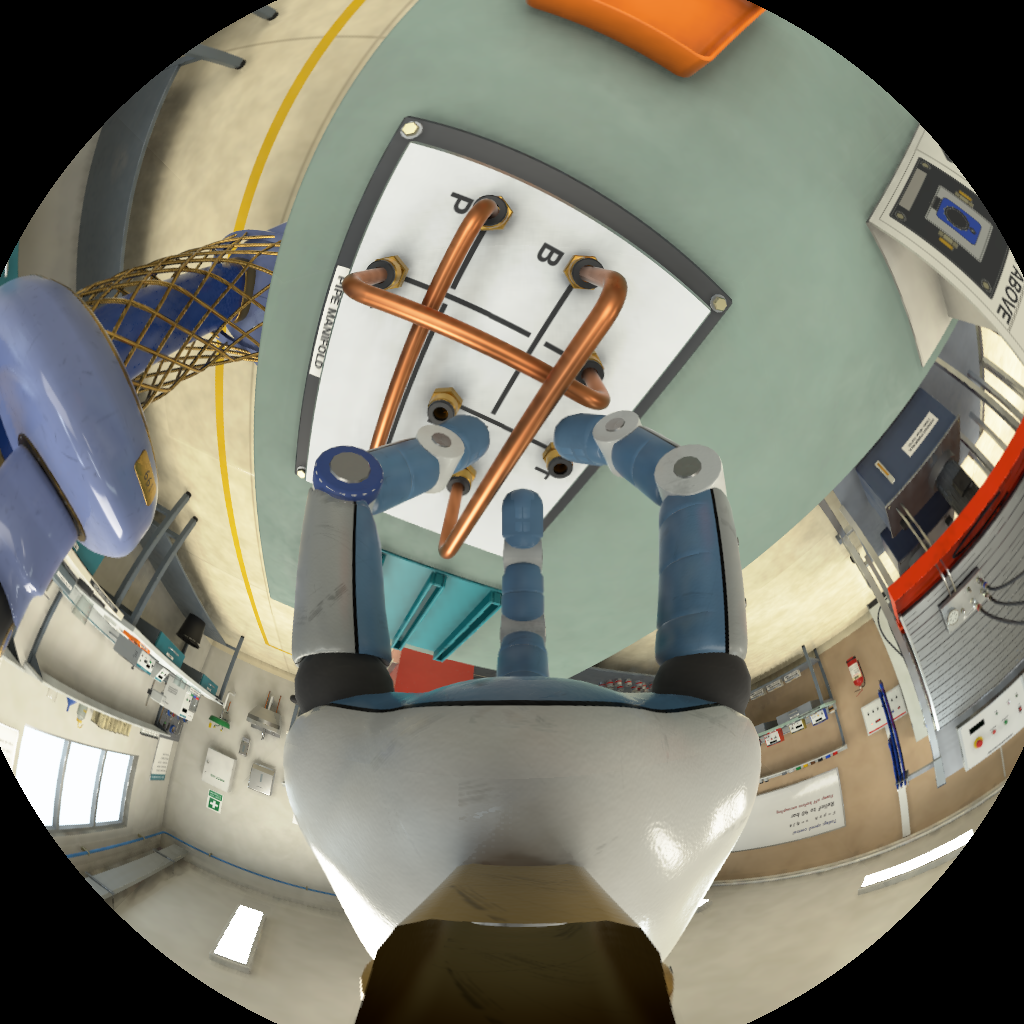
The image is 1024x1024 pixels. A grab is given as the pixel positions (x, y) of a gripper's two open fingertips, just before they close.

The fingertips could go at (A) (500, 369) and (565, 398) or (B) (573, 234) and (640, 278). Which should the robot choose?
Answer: A

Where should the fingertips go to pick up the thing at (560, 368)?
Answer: [[484, 397], [547, 425]]

